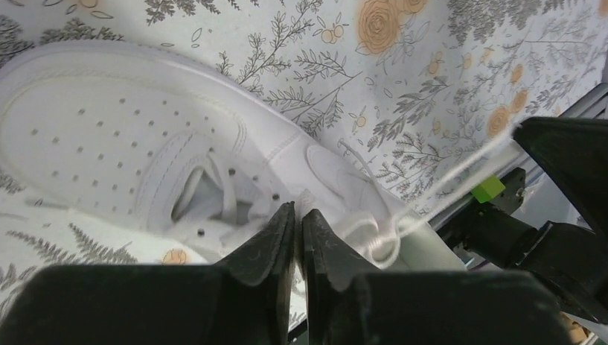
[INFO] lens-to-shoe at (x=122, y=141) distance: 5.7 in
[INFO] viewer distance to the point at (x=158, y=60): 6.1 in
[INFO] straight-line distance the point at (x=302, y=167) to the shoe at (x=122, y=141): 3.5 in
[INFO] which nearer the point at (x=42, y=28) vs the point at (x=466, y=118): the point at (x=42, y=28)
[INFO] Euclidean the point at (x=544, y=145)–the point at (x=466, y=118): 7.3 in
